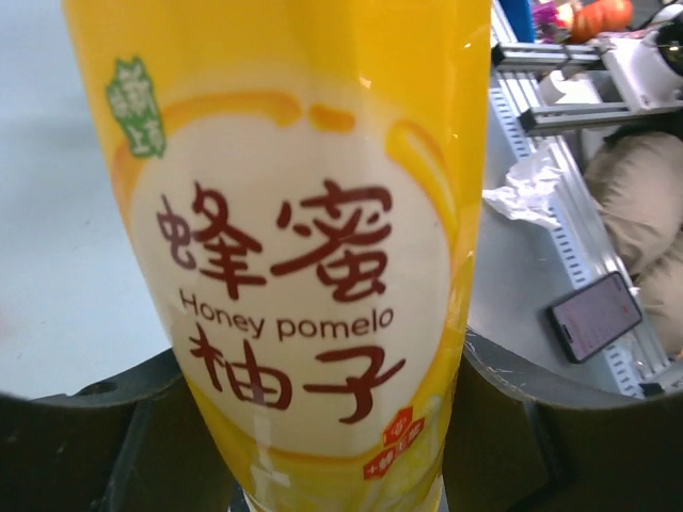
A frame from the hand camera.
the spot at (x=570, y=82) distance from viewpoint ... 28.9 in
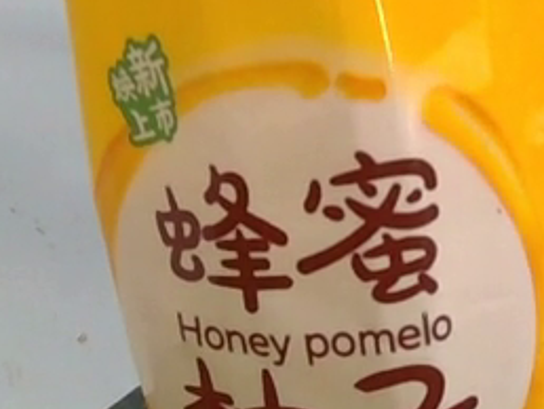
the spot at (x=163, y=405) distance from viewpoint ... 4.1 in
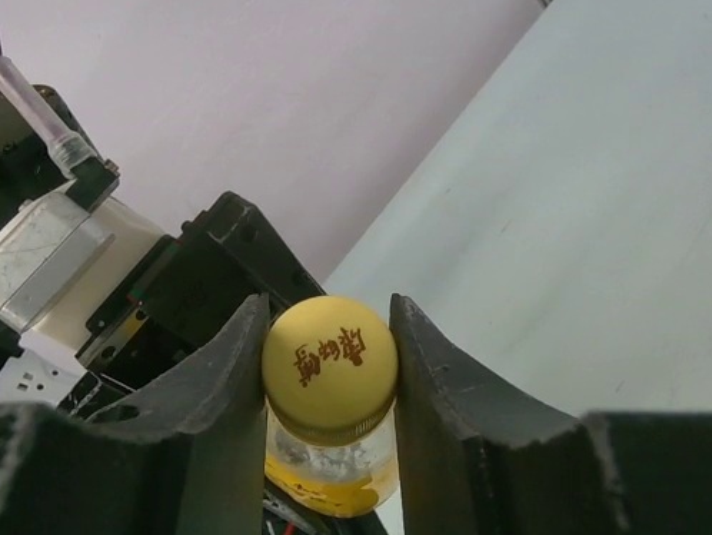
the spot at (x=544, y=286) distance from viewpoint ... 22.1 in
